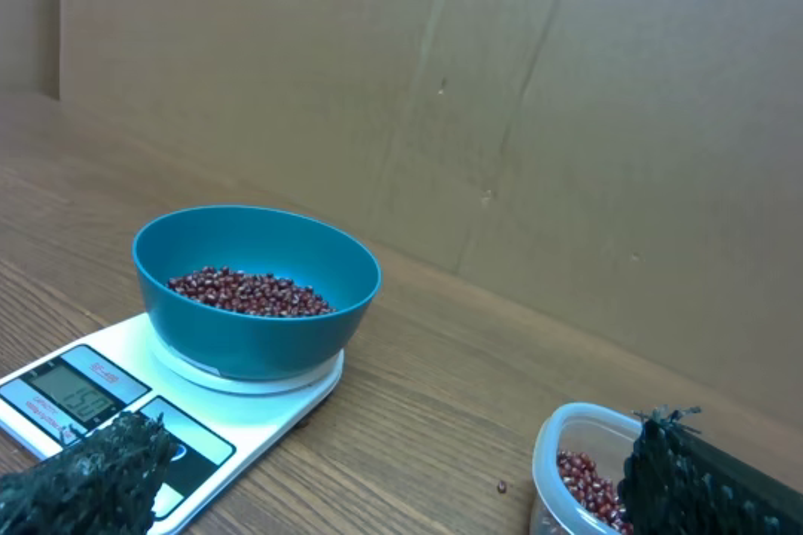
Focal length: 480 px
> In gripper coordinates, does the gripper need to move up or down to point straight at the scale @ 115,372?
down
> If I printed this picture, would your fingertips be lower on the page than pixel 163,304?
yes
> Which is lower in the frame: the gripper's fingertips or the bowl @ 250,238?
the gripper's fingertips
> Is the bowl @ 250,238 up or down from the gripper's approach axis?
down
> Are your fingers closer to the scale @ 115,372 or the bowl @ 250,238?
scale
